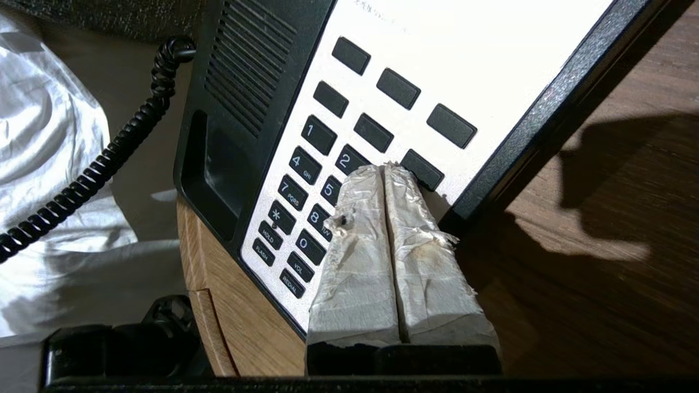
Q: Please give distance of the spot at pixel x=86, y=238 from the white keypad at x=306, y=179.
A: 20.0 in
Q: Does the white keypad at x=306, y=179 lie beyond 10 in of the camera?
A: no
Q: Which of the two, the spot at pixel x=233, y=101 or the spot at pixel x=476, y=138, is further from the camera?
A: the spot at pixel x=233, y=101
